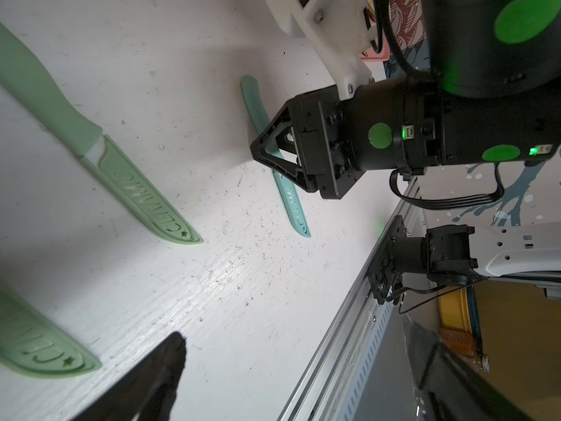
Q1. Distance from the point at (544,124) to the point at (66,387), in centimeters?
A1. I get 26.8 cm.

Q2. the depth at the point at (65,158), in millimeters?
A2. About 138 mm from the camera.

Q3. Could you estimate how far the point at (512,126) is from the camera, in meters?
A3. That's 0.108 m.

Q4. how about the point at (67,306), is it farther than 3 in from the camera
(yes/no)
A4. Yes.

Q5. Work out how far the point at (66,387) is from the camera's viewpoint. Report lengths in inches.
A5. I'd say 5.2 in.

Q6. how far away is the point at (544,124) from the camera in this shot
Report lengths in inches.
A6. 4.0 in, roughly.

